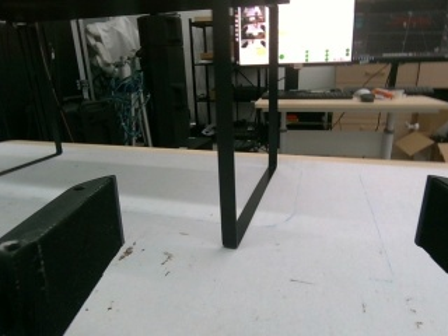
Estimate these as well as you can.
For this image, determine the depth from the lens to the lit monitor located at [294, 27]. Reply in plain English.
The camera is 59.3 inches from the lit monitor located at [294, 27].
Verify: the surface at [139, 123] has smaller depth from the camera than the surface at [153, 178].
no
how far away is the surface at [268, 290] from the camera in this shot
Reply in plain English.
7.5 inches or so.
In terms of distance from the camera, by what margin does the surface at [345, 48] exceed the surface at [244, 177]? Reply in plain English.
Around 42.8 inches deeper.
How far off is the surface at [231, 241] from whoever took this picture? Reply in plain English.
It's 9.2 inches away.
